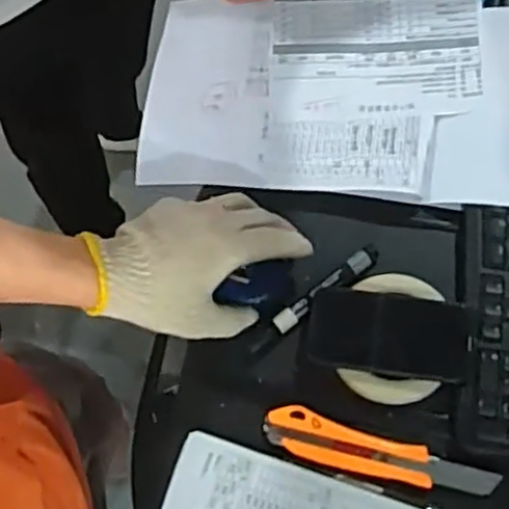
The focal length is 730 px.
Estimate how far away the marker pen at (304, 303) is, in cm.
62.5
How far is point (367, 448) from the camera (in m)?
0.573
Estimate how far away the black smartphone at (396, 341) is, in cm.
60.2
